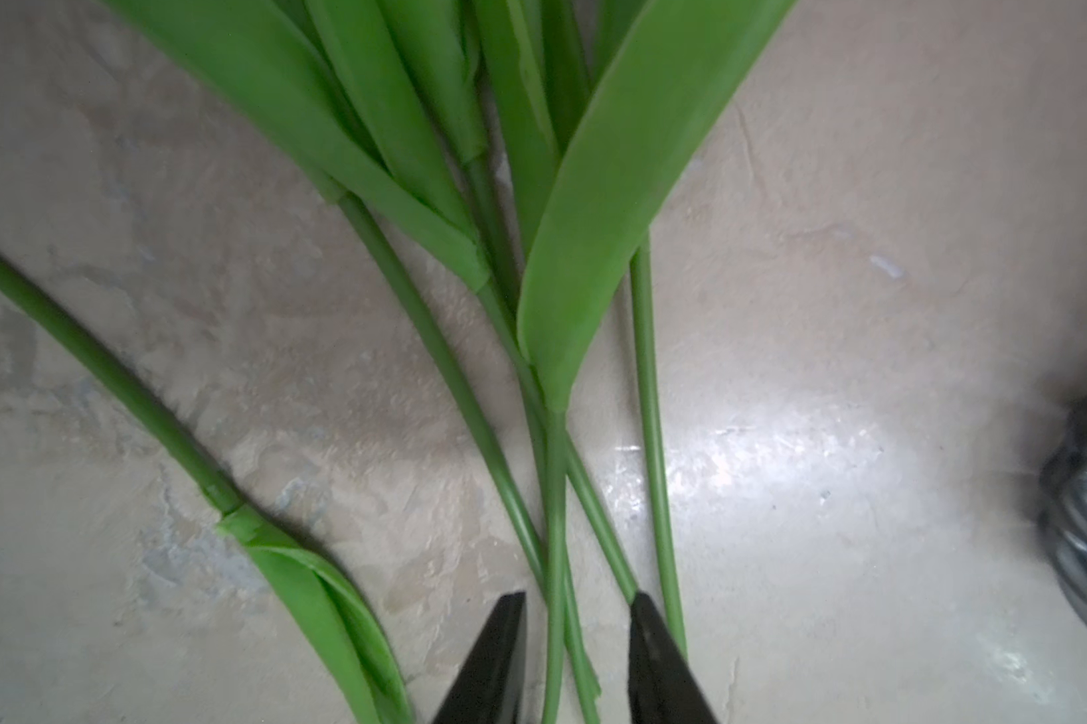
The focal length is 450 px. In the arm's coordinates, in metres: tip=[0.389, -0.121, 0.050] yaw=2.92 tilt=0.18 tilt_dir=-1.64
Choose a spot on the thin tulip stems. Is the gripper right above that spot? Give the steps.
Thin tulip stems: at (554, 505)
Where the gripper would land: (573, 524)
Offset right in the image: about -0.006 m
Offset up in the image: about 0.007 m
Image right, in the arm's axes = (cos(yaw), sin(yaw)) = (cos(2.92), sin(2.92)) = (-0.976, 0.220)
Image up, in the arm's axes = (-sin(yaw), cos(yaw)) = (-0.220, -0.976)
Move = offset right * image right + offset up * image up = -0.006 * (-0.976, 0.220) + 0.007 * (-0.220, -0.976) = (0.004, -0.008) m
Target = tip + move = (0.389, -0.121) + (0.004, -0.008) = (0.393, -0.129) m
Length of the move = sqrt(0.004^2 + (-0.008)^2) = 0.009 m
Lined up (within 0.02 m)? 0.009 < 0.02, so yes
